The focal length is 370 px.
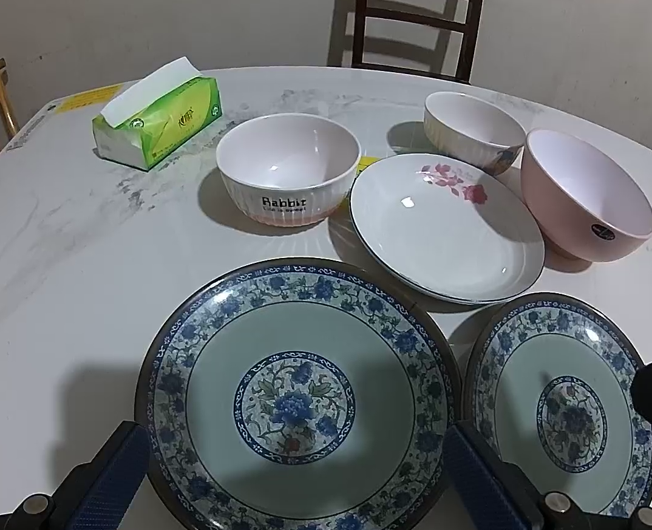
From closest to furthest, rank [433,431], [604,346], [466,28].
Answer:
[433,431]
[604,346]
[466,28]

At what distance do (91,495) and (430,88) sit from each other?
2.015 feet

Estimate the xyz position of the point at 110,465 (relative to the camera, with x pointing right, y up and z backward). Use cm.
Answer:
(-5.3, -4.8, -7.1)

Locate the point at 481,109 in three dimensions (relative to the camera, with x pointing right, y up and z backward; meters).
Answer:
(0.181, 0.185, -0.384)

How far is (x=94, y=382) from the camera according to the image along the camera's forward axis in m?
0.215

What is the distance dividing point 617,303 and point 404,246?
22.8 cm

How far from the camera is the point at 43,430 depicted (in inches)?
7.39

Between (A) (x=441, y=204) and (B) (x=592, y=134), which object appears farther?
(B) (x=592, y=134)

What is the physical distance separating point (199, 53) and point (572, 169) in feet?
3.483

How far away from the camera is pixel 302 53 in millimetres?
1019

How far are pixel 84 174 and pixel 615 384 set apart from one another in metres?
0.573

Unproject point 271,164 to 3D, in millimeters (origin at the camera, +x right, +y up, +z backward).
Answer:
(-48, 93, -335)

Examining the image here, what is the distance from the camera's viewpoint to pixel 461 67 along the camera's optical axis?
0.934m

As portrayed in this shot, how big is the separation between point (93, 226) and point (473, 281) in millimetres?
346

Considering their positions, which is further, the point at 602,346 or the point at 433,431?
the point at 602,346

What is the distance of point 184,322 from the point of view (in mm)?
228

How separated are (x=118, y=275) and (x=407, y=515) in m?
0.273

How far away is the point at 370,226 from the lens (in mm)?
300

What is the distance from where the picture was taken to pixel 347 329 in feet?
0.799

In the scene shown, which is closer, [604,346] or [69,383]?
[69,383]

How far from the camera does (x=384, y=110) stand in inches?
18.21

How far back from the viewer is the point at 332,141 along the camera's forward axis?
1.048 ft

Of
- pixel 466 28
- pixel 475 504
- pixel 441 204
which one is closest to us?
pixel 475 504
